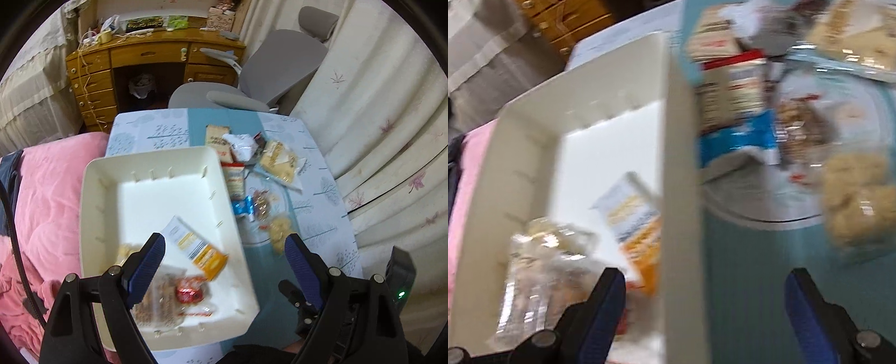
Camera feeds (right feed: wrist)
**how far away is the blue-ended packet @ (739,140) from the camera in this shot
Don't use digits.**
Twenty-six centimetres.

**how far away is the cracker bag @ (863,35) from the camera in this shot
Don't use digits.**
Twenty-six centimetres.

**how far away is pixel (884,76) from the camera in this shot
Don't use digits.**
Twenty-four centimetres.

